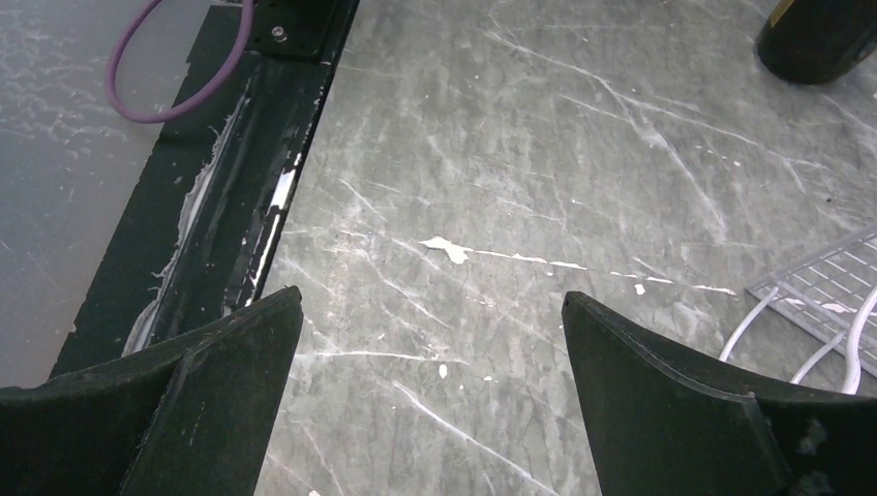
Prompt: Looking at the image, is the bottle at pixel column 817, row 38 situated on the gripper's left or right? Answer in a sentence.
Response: Relative to the gripper, the bottle at pixel column 817, row 38 is on the right.

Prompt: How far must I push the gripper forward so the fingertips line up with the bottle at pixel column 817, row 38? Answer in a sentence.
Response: The forward offset of the bottle at pixel column 817, row 38 from the gripper's fingertips along the tool axis is 23.8cm.

